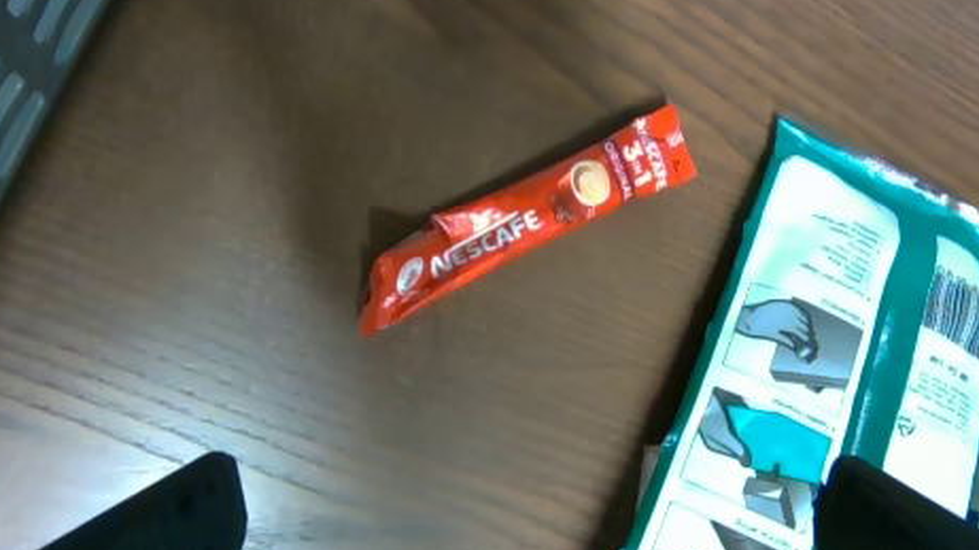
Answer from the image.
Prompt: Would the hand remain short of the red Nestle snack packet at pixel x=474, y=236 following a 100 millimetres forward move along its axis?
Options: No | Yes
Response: Yes

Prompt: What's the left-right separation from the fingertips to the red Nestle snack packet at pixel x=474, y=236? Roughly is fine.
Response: 19 millimetres to the left

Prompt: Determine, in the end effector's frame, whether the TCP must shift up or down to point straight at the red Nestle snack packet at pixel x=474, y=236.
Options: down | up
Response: down

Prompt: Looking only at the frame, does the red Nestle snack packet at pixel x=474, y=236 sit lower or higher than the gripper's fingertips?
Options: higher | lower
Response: higher

